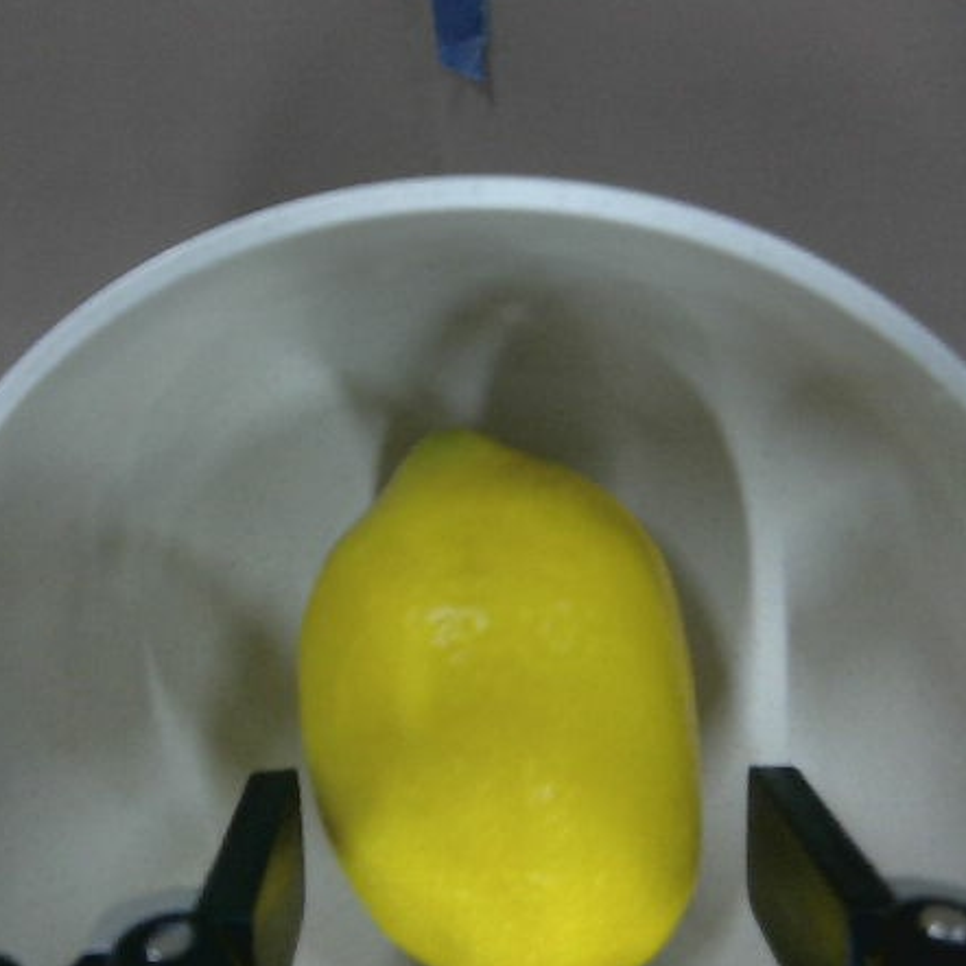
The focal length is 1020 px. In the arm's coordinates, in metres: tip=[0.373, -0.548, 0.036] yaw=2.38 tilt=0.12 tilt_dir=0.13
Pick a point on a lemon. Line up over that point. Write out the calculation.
Lemon: at (497, 711)
Where the gripper would land: (520, 813)
Offset right in the picture ≈ -0.002 m
Offset up in the picture ≈ 0.027 m
Picture right, in the arm's axes = (cos(yaw), sin(yaw)) = (cos(2.38), sin(2.38)) = (-0.724, 0.690)
Picture up, in the arm's axes = (-sin(yaw), cos(yaw)) = (-0.690, -0.724)
Move = offset right × picture right + offset up × picture up = -0.002 × (-0.724, 0.690) + 0.027 × (-0.690, -0.724) = (-0.017, -0.021) m
Target = tip + move = (0.373, -0.548) + (-0.017, -0.021) = (0.356, -0.569) m
Length of the move = √((-0.017)² + (-0.021)²) = 0.027 m
Lined up to begin with (within 0.02 m)? 0.027 ≥ 0.02, so no
